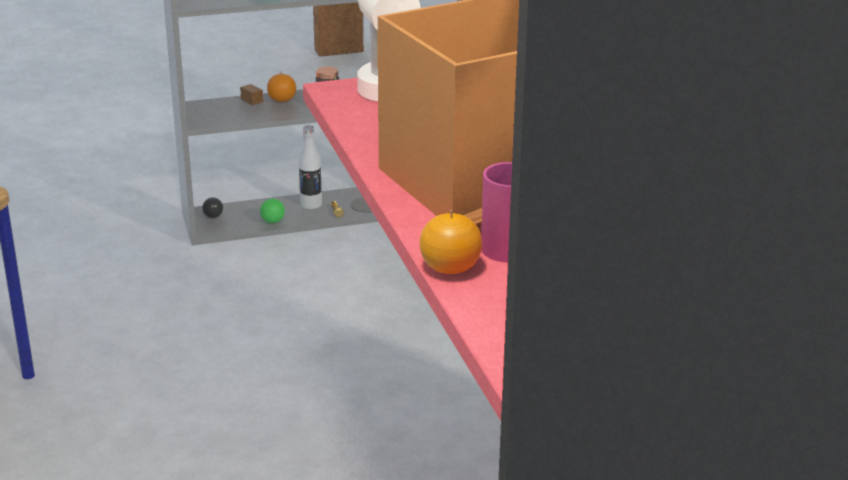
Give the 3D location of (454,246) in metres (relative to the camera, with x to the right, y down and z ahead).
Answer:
(0.035, 0.008, 1.568)

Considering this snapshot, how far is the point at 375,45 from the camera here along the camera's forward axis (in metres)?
2.044

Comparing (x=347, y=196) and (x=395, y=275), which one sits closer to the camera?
(x=395, y=275)

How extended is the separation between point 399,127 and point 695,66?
62.3 cm

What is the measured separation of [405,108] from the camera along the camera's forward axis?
5.729 feet

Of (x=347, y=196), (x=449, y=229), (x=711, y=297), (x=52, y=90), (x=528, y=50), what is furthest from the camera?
(x=52, y=90)

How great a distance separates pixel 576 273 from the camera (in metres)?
1.285

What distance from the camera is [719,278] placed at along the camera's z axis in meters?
1.342

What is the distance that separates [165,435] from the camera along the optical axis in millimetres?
2843

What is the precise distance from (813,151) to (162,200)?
2.722 m

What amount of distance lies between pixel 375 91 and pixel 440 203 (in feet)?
1.277

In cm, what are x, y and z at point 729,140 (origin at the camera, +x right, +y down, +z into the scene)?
(28.6, -9.3, 126.7)

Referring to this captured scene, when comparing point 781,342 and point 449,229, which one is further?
point 449,229

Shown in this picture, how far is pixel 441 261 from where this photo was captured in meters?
1.576

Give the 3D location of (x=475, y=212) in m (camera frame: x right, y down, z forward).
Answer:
(0.065, -0.035, 1.698)

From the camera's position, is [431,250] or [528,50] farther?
[431,250]

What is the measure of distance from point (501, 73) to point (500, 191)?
154mm

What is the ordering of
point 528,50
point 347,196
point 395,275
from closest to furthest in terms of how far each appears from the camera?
point 528,50, point 395,275, point 347,196

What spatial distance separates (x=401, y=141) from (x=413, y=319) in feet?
4.944

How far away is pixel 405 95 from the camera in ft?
5.701

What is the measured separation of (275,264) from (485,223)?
190.7cm

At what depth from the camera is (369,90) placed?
205.9 centimetres

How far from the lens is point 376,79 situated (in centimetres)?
205.4
